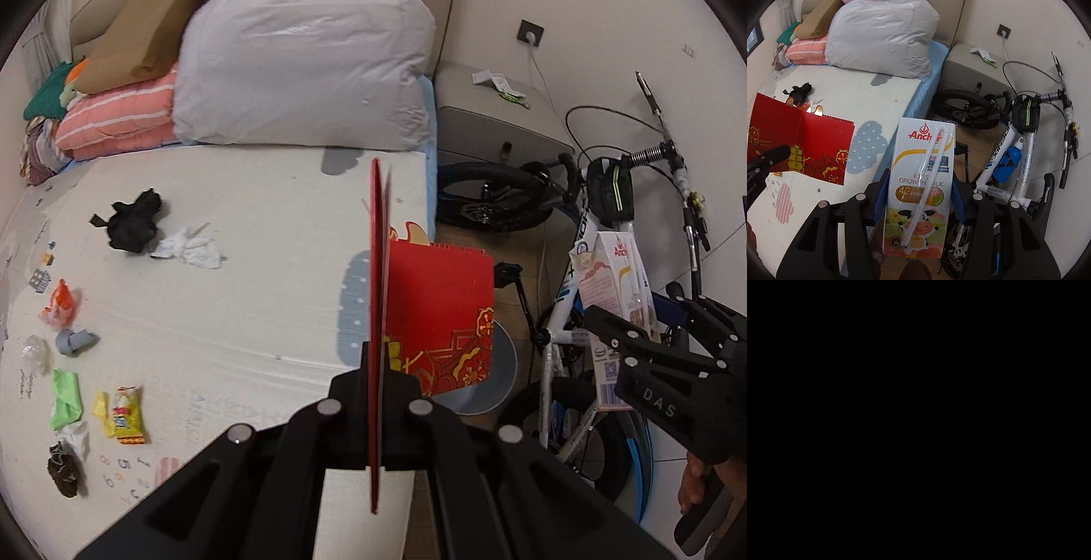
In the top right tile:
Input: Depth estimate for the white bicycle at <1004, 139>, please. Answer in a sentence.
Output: The distance between the lens and the white bicycle at <1004, 139> is 18.0 inches.
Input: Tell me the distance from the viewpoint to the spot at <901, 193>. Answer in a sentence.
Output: Relative to the camera, the spot at <901, 193> sits at a depth of 3.6 inches.
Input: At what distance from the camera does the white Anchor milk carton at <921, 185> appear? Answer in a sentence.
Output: Measured from the camera, the white Anchor milk carton at <921, 185> is 3.7 inches away.
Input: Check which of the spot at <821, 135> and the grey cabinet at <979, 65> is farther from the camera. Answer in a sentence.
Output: For the spot at <821, 135> versus the grey cabinet at <979, 65>, the deeper object is the grey cabinet at <979, 65>.
